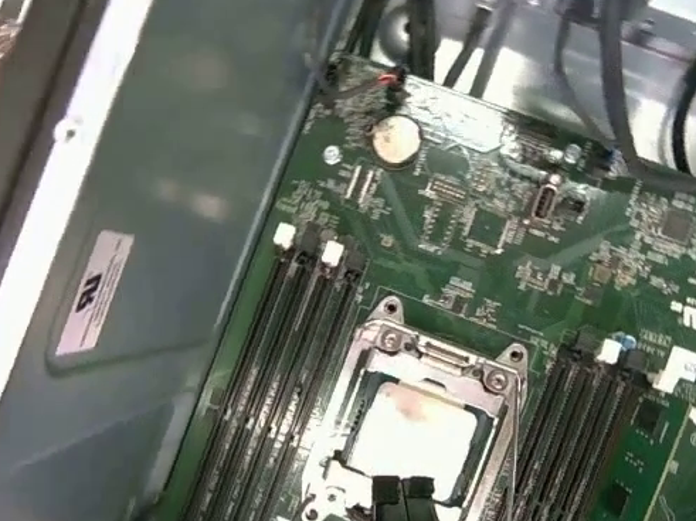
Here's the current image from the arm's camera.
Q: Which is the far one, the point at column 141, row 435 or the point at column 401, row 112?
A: point at column 401, row 112
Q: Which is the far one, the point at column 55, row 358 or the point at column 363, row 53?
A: point at column 363, row 53
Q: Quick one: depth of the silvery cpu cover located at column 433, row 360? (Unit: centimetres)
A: 22.7
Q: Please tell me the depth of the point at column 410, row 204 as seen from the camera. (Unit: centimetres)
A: 23.8
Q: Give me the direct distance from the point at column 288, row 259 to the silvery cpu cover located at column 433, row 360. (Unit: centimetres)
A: 7.2
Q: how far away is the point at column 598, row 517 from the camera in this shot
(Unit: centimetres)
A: 21.1
